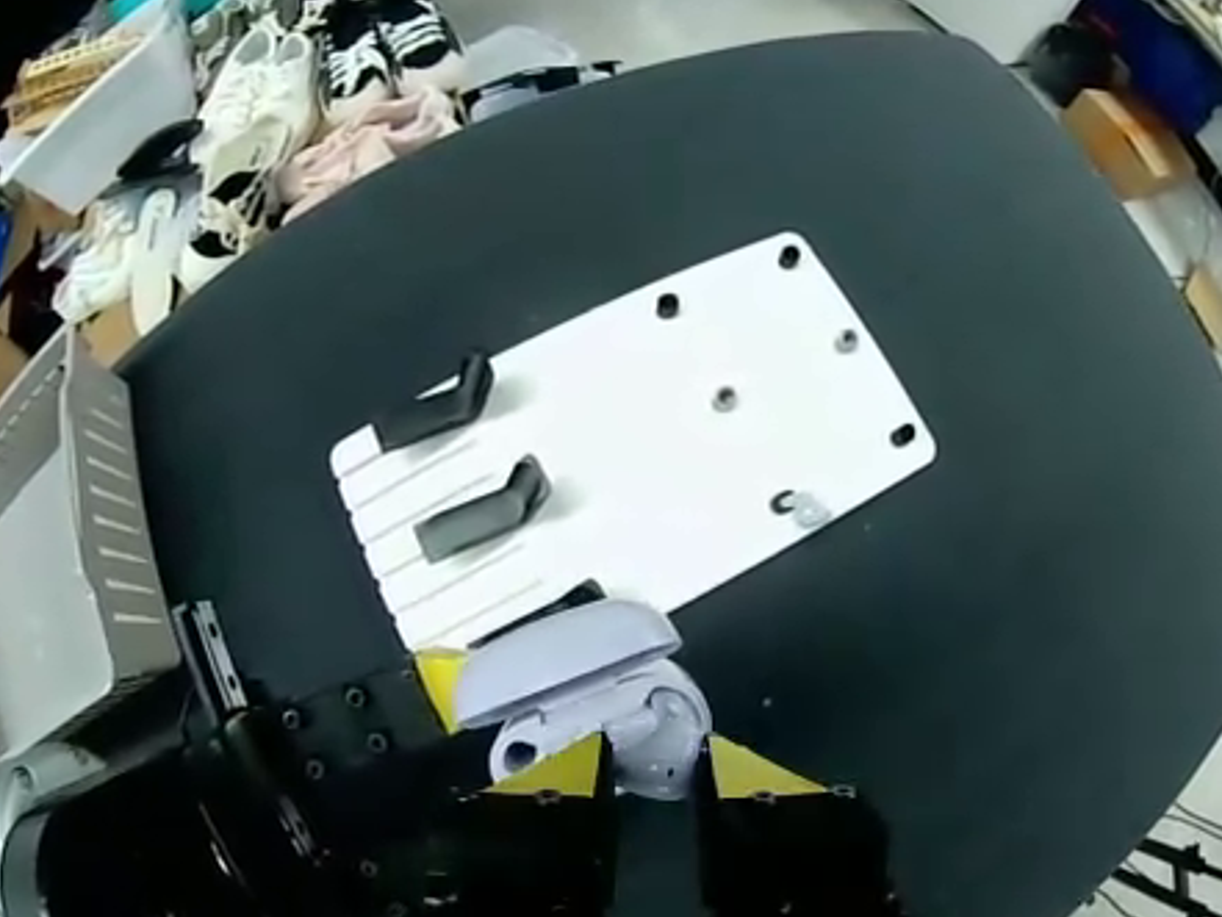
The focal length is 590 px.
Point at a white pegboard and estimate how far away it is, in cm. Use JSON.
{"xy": [730, 389], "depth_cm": 28.8}
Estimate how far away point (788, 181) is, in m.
0.332
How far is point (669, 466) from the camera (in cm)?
29.1
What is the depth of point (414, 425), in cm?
26.4
